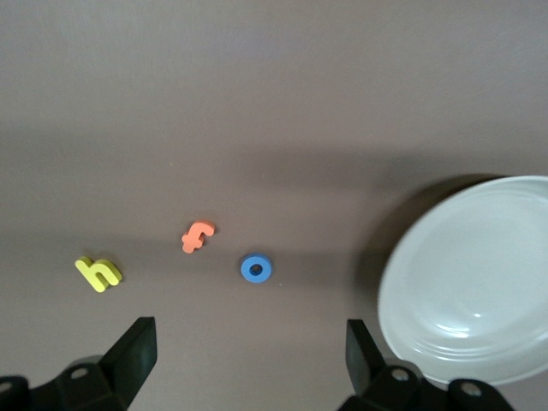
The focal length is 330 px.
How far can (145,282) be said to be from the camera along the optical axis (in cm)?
28.8

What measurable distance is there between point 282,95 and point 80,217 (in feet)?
0.616

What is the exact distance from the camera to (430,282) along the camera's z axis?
0.286 m

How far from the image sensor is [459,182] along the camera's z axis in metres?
0.262

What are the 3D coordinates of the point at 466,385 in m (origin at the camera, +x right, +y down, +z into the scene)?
(0.056, 0.053, 0.097)

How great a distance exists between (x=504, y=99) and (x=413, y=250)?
0.131 metres

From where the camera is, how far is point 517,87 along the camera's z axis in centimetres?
23.9

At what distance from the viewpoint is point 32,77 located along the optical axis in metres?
0.232

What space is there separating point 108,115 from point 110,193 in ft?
0.199

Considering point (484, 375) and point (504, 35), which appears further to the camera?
point (484, 375)

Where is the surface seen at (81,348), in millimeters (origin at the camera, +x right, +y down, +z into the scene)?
(-184, 134, 310)

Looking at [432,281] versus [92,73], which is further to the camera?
[432,281]

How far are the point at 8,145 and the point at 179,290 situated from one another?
0.173 m

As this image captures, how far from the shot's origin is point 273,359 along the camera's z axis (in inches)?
12.49

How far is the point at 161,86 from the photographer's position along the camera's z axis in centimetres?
23.5

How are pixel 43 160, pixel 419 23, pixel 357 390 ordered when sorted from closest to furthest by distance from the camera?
pixel 357 390 → pixel 419 23 → pixel 43 160

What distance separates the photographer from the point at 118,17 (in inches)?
8.68
